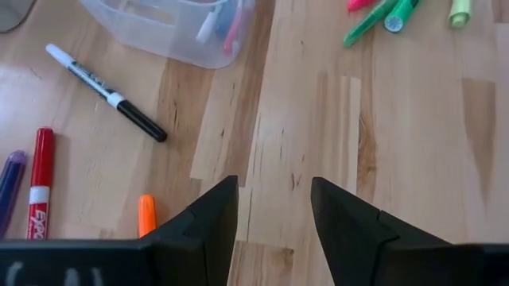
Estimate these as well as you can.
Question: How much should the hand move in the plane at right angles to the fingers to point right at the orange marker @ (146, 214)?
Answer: 90 millimeters left, 56 millimeters down

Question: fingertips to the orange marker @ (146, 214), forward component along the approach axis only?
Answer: around 61 millimeters

